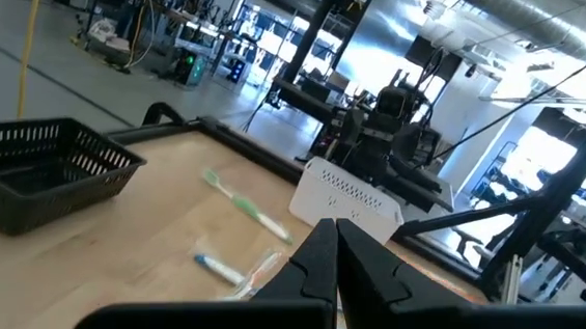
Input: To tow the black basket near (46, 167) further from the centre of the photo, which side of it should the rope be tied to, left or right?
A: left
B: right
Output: A
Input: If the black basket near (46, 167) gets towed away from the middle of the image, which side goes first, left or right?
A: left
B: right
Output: A
